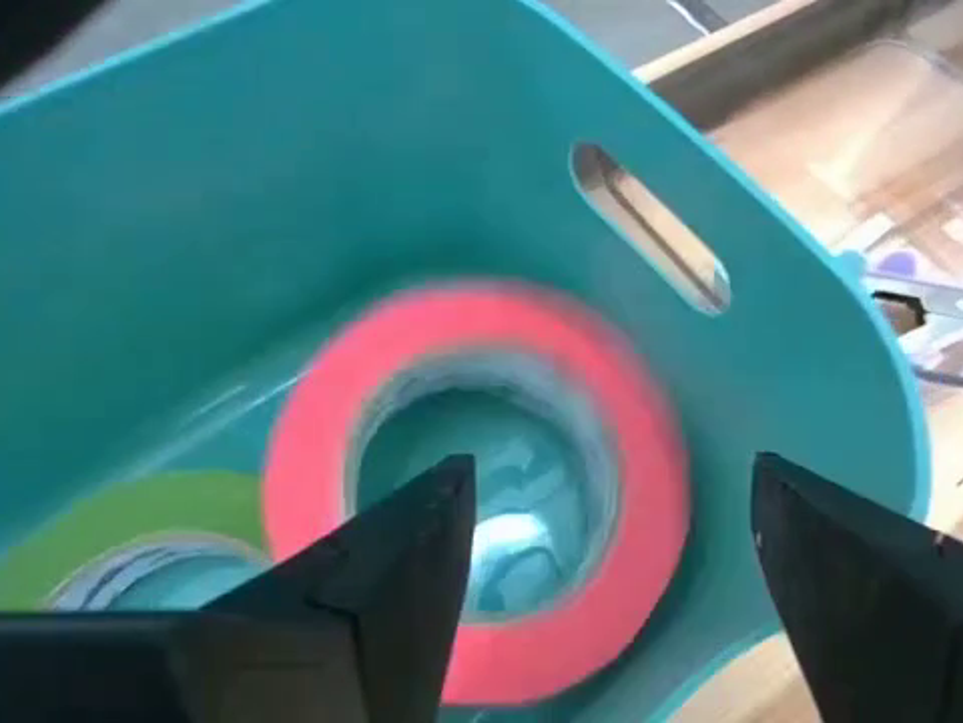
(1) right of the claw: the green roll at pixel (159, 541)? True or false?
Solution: False.
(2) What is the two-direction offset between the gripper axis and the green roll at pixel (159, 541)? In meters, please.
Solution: left: 0.136, down: 0.065
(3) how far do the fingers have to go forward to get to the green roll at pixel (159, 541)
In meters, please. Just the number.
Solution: 0.075
